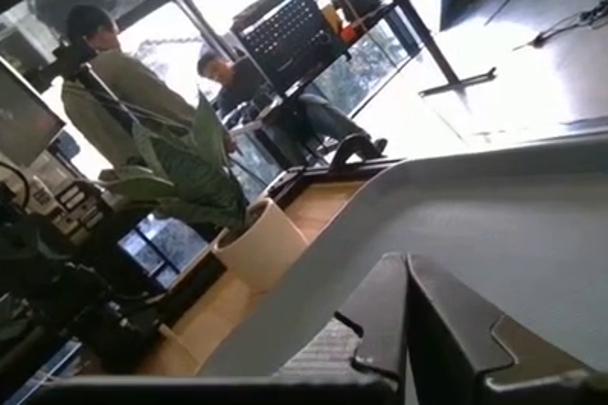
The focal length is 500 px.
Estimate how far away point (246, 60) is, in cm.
240.5
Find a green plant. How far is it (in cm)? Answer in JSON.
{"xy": [185, 181], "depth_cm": 53.8}
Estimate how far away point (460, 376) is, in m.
0.07
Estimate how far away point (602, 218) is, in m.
0.34
